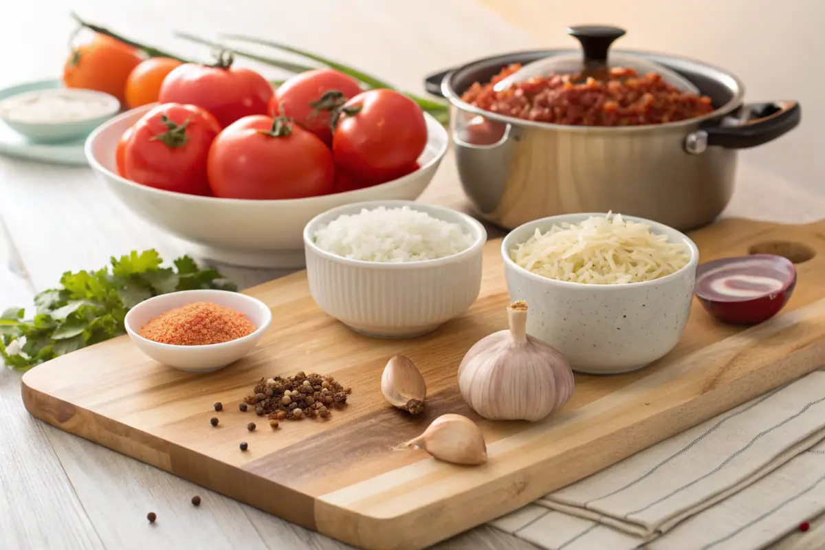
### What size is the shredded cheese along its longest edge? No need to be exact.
10 cm.

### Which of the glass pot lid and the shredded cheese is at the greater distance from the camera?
The glass pot lid.

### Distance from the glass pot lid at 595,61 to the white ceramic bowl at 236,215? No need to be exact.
26 cm.

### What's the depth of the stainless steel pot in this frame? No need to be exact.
93 cm.

